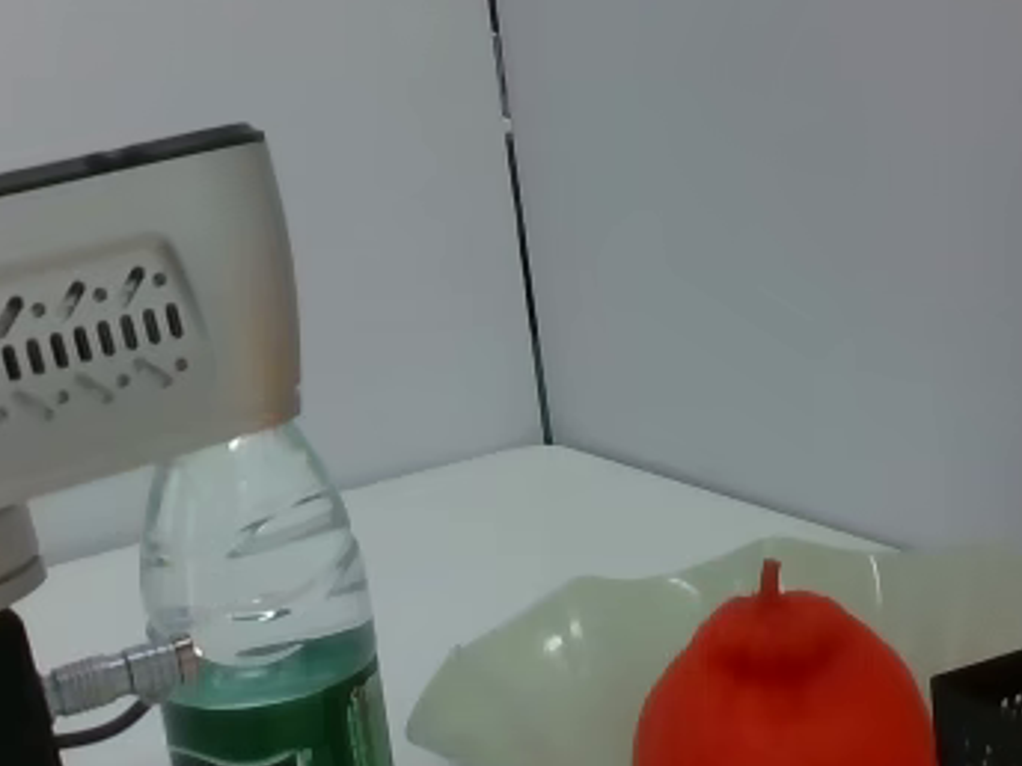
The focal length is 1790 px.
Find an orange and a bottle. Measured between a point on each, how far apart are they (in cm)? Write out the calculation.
Orange: pixel (773, 722), depth ~ 48.6 cm
Bottle: pixel (274, 711), depth ~ 45.9 cm
Offset in the image plane ~ 13.2 cm
Depth offset = 48.6 - 45.9 = 2.7 cm
Straight-line distance = sqrt(offset in the image plane**2 + depth offset**2) = sqrt(13.2**2 + 2.7**2) = 13.5 cm
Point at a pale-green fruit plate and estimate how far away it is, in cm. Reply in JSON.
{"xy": [539, 693], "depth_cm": 56.0}
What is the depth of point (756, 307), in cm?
81.7
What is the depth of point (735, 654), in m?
0.50
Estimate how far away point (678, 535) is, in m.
0.82
